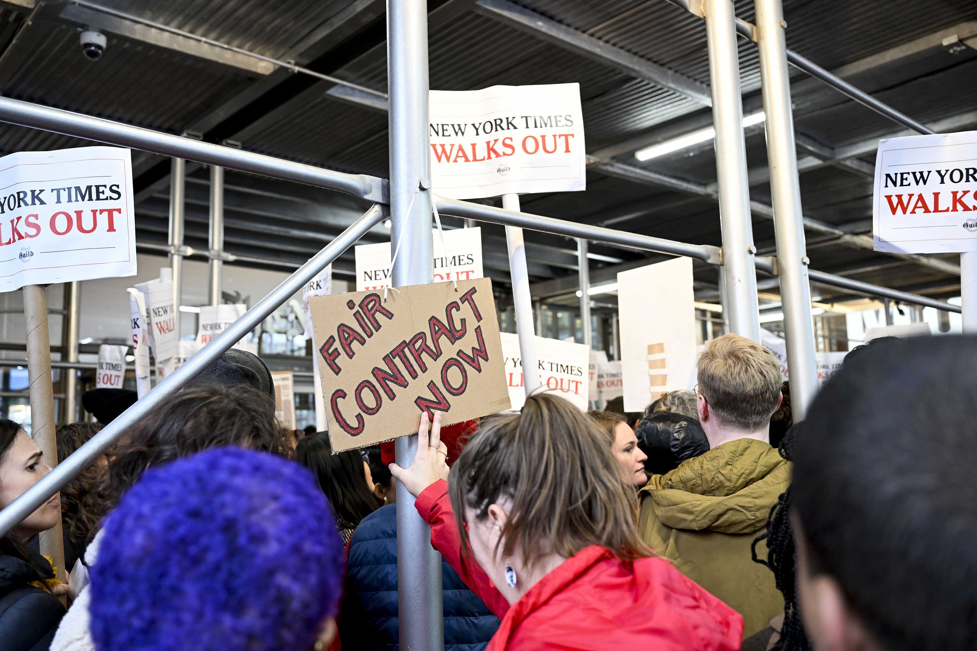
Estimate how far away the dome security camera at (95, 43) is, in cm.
493.8
